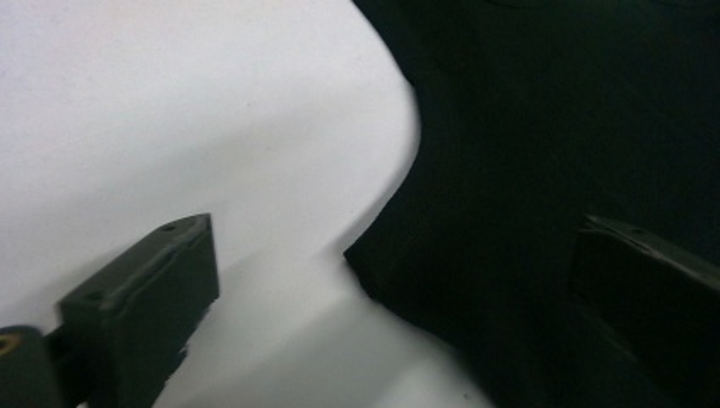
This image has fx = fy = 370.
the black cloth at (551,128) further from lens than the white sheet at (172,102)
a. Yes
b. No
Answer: a.
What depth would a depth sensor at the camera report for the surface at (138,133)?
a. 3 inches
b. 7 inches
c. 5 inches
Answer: c.
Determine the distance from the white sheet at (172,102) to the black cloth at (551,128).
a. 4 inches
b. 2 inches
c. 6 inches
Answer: c.
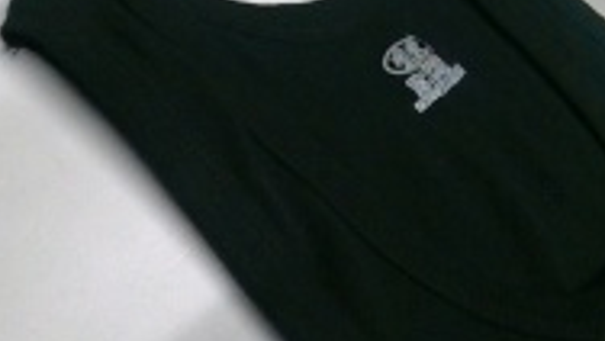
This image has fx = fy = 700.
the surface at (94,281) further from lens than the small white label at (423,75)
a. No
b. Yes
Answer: a.
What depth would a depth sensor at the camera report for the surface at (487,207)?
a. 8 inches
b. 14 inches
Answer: a.
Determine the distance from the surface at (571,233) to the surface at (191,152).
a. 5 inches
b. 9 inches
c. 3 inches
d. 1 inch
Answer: a.
